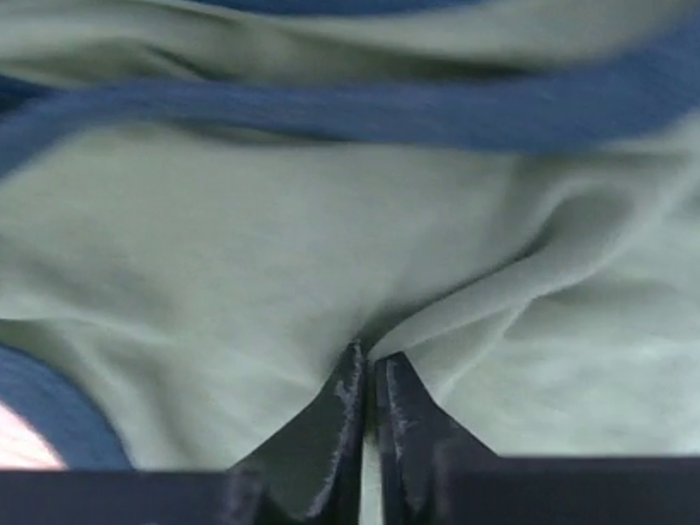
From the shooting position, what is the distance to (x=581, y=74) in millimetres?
128

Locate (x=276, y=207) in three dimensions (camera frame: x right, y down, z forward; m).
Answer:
(-0.016, -0.012, 0.145)

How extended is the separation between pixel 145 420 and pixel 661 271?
0.13 m

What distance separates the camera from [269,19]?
130 millimetres

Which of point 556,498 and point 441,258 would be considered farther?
point 441,258

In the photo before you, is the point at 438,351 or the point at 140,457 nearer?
the point at 438,351

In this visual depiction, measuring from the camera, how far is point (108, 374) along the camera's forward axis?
0.17m

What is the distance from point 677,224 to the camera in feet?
0.46

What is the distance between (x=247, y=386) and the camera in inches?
6.36

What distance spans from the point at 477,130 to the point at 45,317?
10.7cm

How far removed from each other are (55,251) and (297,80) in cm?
6.8

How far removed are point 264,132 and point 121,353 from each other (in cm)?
6.6

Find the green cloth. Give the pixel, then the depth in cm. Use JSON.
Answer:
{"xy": [525, 295], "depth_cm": 14.4}

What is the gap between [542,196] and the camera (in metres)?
0.14

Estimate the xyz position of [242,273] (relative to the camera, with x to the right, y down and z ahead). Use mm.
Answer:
(-24, 3, 151)

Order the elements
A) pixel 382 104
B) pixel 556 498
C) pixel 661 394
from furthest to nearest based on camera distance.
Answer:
1. pixel 661 394
2. pixel 382 104
3. pixel 556 498

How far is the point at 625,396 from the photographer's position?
156 millimetres

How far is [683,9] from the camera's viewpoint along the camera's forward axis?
4.84 inches
